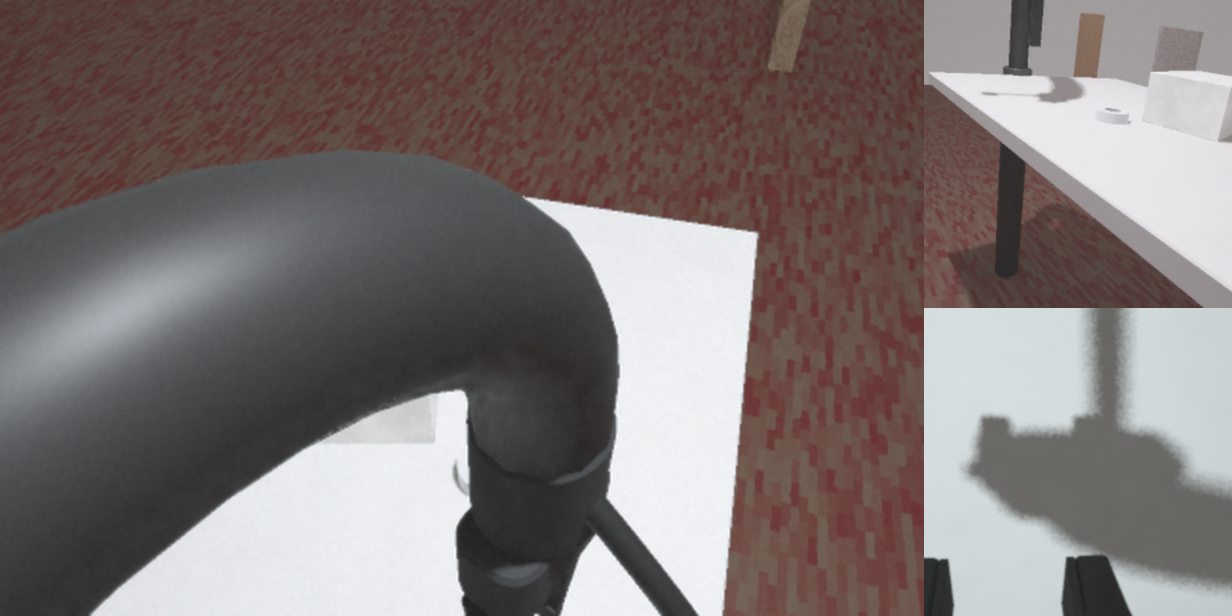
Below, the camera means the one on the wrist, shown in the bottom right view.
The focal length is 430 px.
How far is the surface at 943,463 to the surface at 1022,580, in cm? 11.1 cm
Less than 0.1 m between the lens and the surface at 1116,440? nope
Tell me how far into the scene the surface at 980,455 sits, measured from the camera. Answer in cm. 22.7 cm
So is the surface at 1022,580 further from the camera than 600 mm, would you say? nope
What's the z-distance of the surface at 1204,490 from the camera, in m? 0.262 m
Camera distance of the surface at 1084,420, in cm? 22.2 cm
